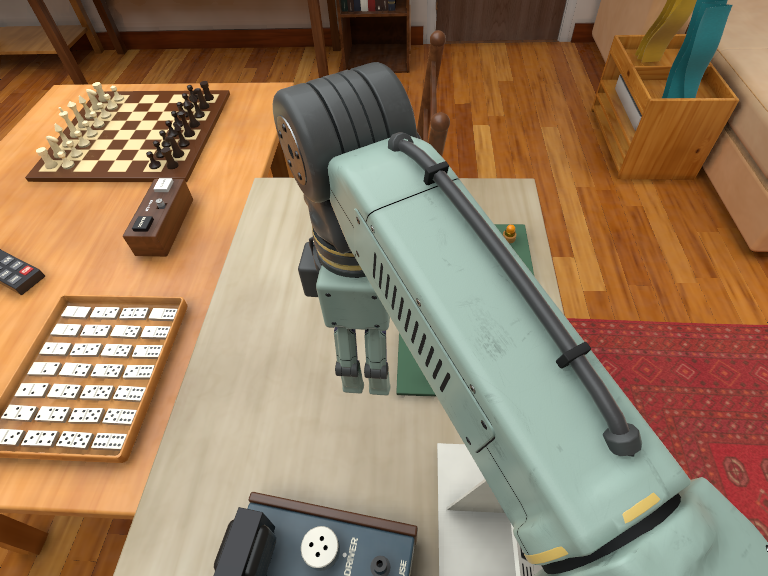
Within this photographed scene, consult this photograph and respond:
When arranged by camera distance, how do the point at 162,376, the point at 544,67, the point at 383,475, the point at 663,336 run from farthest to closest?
1. the point at 544,67
2. the point at 663,336
3. the point at 162,376
4. the point at 383,475

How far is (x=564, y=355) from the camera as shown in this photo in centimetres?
18.8

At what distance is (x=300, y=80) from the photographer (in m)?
2.924

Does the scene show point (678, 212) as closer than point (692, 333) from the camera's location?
No

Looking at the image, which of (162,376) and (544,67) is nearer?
(162,376)

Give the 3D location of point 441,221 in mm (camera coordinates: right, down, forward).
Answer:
(27, -31, 227)

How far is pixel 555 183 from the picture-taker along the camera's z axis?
2.224m

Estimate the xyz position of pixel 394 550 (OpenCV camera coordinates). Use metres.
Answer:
(0.012, 0.292, 0.537)

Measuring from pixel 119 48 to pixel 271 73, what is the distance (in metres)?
1.115

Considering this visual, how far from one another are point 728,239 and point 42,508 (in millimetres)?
2330

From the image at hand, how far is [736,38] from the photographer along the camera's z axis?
7.002 ft

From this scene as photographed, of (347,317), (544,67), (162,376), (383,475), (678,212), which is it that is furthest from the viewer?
(544,67)

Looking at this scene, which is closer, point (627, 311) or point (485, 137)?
point (627, 311)

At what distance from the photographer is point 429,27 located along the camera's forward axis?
10.100 feet

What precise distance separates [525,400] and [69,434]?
798 millimetres

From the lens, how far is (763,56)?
79.58 inches

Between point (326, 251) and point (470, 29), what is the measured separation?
127.91 inches

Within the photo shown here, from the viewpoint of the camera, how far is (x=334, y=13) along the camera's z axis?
2.966 meters

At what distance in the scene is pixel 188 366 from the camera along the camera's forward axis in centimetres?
75.8

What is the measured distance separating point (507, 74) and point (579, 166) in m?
0.917

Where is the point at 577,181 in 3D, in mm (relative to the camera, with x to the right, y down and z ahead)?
(891, -491, 2227)

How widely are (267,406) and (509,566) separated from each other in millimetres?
380

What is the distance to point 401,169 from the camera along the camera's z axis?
242 millimetres
